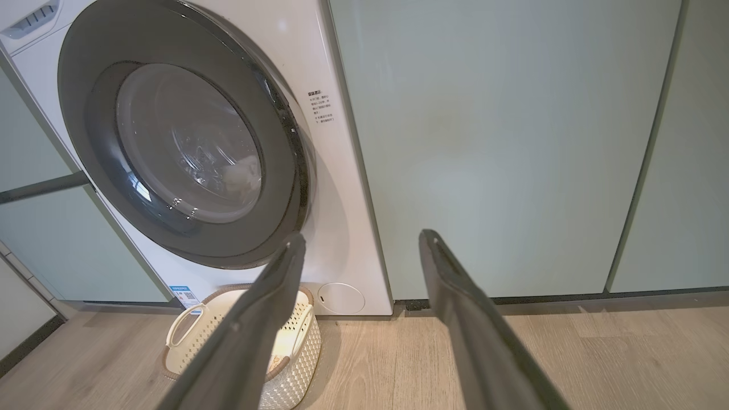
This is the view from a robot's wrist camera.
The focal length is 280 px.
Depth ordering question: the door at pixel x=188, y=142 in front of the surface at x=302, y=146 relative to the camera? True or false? false
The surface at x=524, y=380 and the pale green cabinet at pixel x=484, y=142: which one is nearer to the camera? surface at x=524, y=380
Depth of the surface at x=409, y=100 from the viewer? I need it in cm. 39.9
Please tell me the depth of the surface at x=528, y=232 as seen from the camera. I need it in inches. 19.0
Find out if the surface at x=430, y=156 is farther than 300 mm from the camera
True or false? true
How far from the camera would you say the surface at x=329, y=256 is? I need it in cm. 58.1
